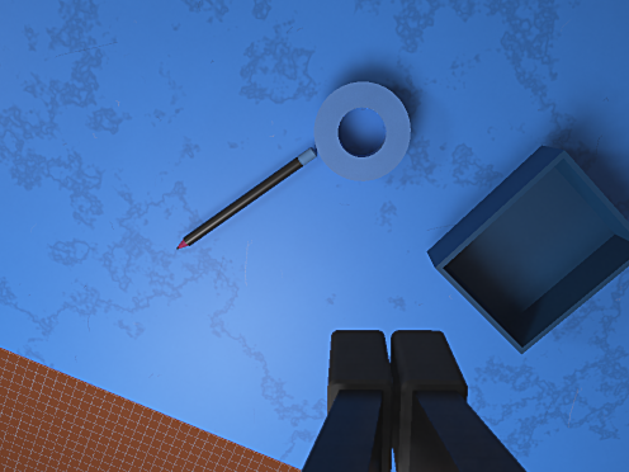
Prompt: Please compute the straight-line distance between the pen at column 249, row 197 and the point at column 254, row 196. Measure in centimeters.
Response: Just about 0.4cm.

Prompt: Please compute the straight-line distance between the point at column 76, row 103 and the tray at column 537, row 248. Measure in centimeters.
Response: Just about 34.0cm.

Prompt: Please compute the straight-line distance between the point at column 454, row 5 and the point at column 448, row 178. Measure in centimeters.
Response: Just about 11.1cm.

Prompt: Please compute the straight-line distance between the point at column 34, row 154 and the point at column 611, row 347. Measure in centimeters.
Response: Just about 45.0cm.

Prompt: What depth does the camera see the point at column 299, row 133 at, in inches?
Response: Roughly 14.4in from the viewpoint.

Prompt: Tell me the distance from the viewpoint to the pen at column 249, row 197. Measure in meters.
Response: 0.371m.

